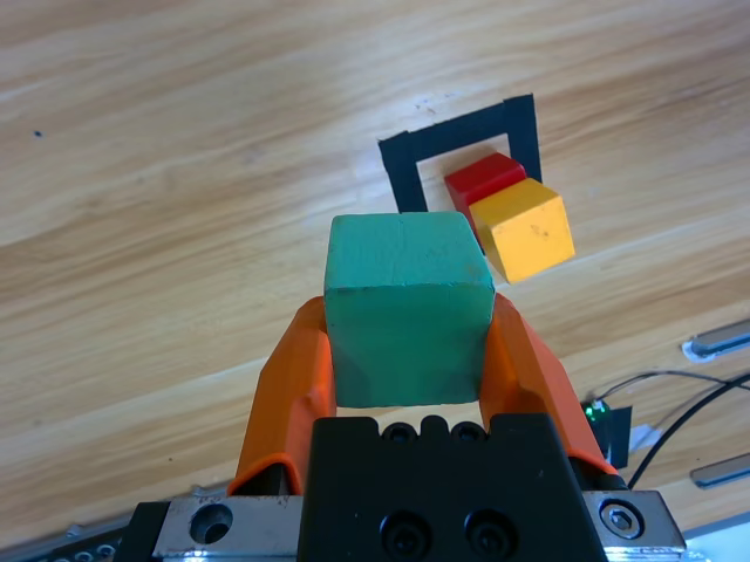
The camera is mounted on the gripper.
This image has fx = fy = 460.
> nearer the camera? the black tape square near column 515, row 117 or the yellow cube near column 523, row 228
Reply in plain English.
From the camera's viewpoint, the closer of the black tape square near column 515, row 117 and the yellow cube near column 523, row 228 is the yellow cube.
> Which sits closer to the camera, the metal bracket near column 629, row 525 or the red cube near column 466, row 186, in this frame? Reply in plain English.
Measured from the camera, the closer of the metal bracket near column 629, row 525 and the red cube near column 466, row 186 is the metal bracket.
